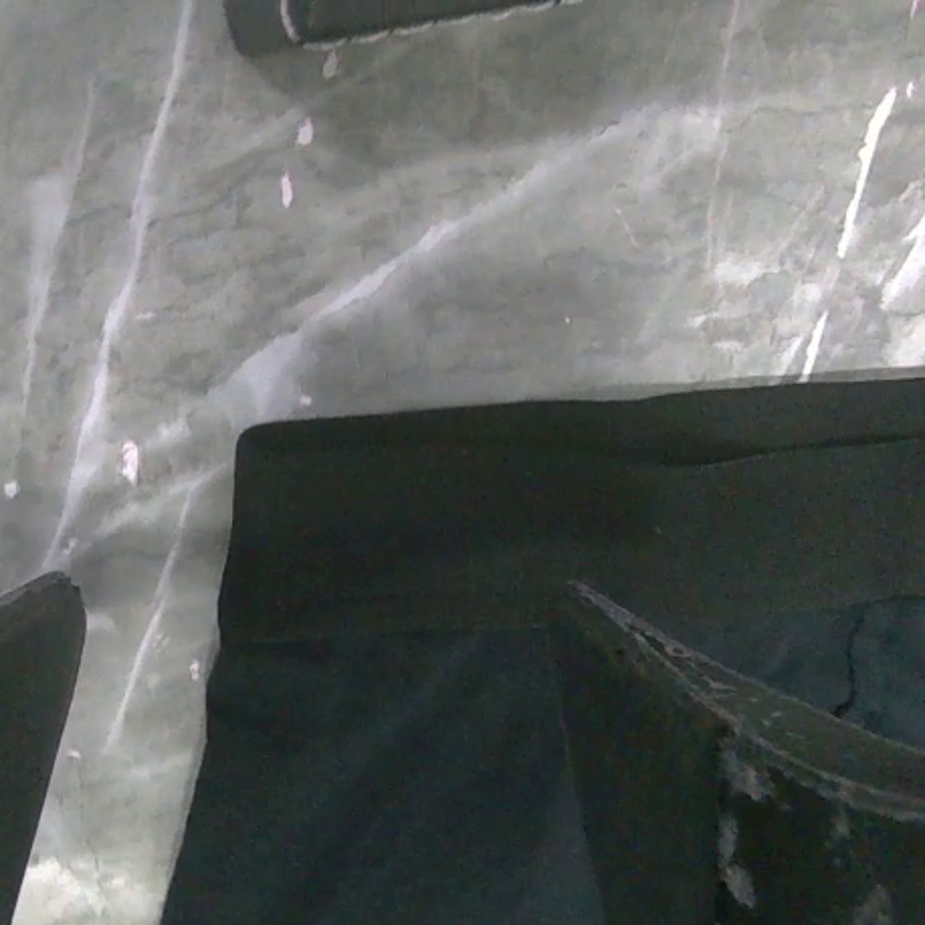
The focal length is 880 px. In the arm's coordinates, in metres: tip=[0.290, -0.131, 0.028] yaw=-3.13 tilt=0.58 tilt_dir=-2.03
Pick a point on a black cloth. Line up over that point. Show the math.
Black cloth: pixel (911, 544)
Spot straight below the gripper: (289, 551)
Error right in the picture ≈ 0.146 m
Error up in the picture ≈ -0.015 m
Picture right, in the arm's axes = (cos(yaw), sin(yaw)) = (cos(-3.13), sin(-3.13)) = (-1.000, -0.012)
Picture up, in the arm's axes = (-sin(yaw), cos(yaw)) = (0.012, -1.000)
Move = error right · picture right + error up · picture up = 0.146 · (-1.000, -0.012) + (-0.015) · (0.012, -1.000) = (-0.146, 0.013) m
New position = tip + move = (0.290, -0.131) + (-0.146, 0.013) = (0.144, -0.118) m
Distance to move = √((-0.146)² + 0.013²) = 0.147 m
Lined up to begin with (within 0.02 m)? 0.147 ≥ 0.02, so no
